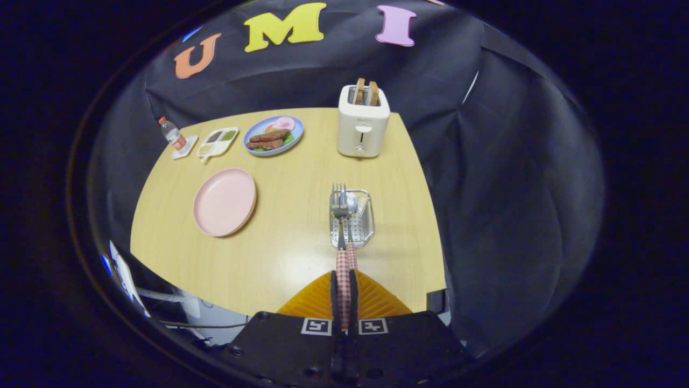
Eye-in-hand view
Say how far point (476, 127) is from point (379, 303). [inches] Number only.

33.7

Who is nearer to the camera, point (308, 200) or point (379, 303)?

point (379, 303)

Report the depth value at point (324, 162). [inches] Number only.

18.9

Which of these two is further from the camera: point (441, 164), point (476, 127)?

point (441, 164)

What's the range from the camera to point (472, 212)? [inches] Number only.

27.1

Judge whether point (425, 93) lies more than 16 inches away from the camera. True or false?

true

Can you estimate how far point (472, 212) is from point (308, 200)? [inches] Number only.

29.7

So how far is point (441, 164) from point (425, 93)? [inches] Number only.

18.6

